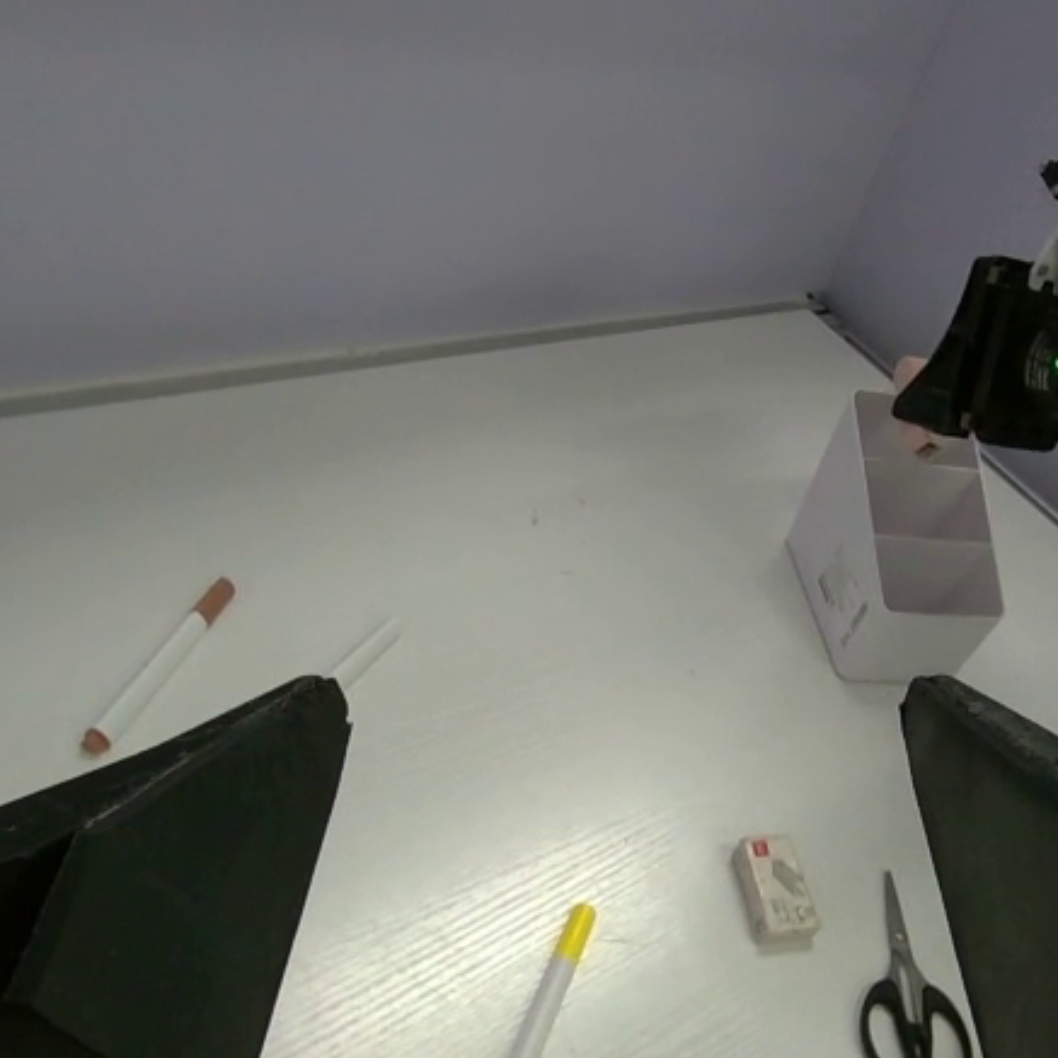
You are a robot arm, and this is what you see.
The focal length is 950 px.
> Does the eraser measure less than 0.05 m from side to side? True or false?
true
> How long is the eraser, measured along its longest visible side? I need it in m. Number only.
0.059
> What's the depth of the container in this frame? I need it in m. Number only.
0.610
